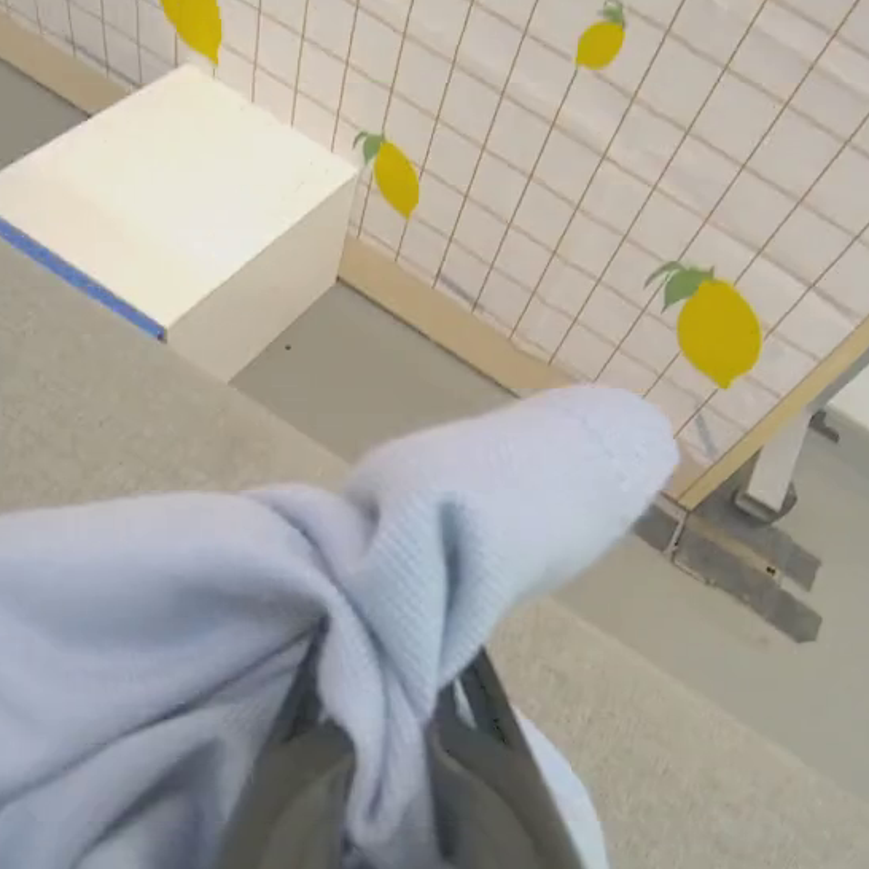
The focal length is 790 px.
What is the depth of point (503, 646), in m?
0.321
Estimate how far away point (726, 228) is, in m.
0.618
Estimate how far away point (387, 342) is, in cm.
87.5
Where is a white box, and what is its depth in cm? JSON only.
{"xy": [180, 198], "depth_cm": 70.8}
